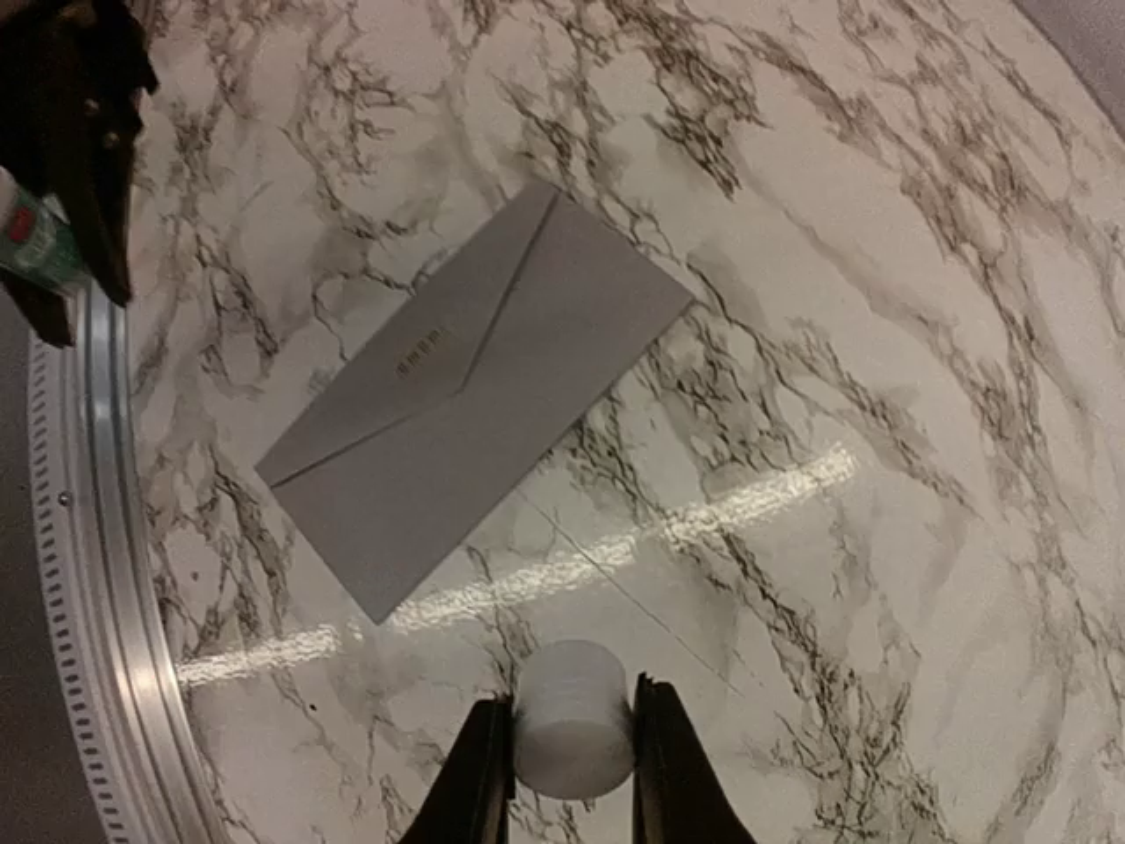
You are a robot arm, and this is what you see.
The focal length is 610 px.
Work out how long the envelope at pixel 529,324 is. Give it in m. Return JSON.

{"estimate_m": 0.219}

